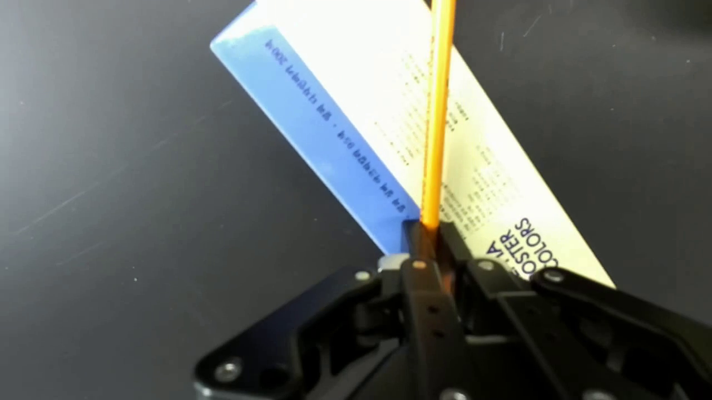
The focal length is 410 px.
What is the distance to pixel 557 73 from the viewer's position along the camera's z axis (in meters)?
0.200

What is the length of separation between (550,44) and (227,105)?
16.0cm

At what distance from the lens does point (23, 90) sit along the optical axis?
200 mm

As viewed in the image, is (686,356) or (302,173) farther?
(302,173)

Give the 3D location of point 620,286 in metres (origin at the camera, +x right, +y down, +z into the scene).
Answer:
(0.152, 0.049, 0.237)

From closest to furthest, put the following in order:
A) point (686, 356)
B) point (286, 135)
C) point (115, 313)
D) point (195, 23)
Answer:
1. point (686, 356)
2. point (286, 135)
3. point (195, 23)
4. point (115, 313)

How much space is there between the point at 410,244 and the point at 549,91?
11.6 centimetres

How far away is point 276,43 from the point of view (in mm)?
150

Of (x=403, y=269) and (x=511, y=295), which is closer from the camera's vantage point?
(x=511, y=295)

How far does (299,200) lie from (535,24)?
0.145 m

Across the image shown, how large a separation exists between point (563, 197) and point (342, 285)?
0.518ft

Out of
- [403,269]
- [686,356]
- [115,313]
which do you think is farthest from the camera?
[115,313]

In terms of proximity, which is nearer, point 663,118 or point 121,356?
point 663,118

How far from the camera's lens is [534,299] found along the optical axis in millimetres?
102

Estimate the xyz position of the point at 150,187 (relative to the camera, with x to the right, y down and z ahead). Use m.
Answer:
(-0.110, -0.008, 0.217)

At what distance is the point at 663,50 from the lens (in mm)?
198

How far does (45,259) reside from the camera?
0.753 feet

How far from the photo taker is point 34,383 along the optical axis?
0.839 ft

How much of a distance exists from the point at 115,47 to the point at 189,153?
58 mm

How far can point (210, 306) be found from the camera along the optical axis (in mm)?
239

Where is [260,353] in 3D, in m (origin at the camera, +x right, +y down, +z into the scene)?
(-0.021, 0.033, 0.089)

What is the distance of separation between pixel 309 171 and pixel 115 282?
13.1 centimetres

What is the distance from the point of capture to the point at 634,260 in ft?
0.762
